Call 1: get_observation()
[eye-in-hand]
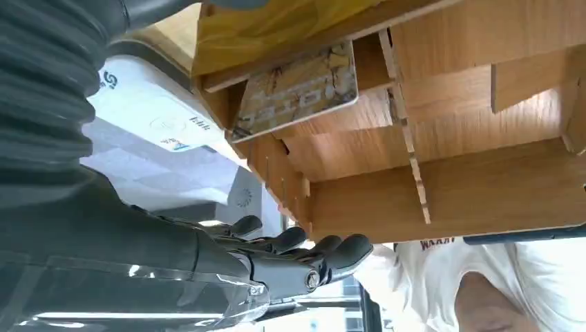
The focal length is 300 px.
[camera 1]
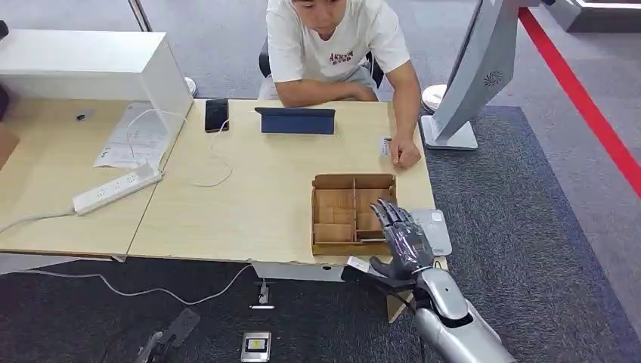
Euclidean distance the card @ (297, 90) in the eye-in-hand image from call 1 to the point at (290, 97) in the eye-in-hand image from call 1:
0.005 meters.
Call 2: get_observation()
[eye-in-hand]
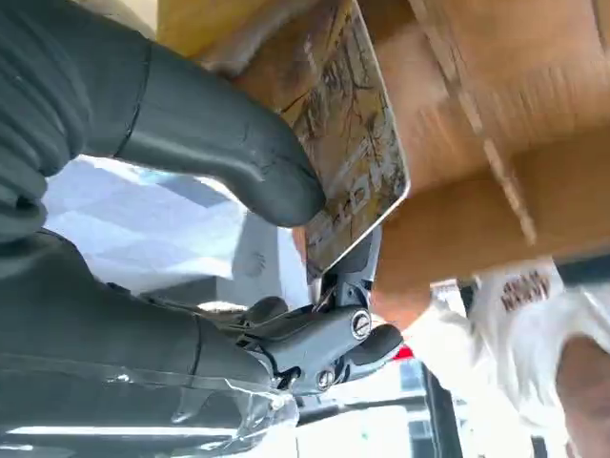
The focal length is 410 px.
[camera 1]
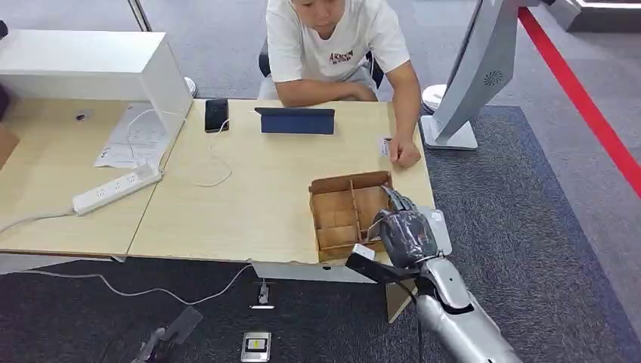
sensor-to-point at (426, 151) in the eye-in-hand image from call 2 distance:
0.229 meters.
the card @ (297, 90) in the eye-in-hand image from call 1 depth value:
0.129 meters.
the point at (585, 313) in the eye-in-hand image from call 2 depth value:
0.642 meters.
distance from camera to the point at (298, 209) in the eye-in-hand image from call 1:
0.261 meters.
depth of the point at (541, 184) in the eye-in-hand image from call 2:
0.215 meters.
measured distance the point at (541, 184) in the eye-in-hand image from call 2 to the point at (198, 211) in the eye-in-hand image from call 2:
2.106 meters.
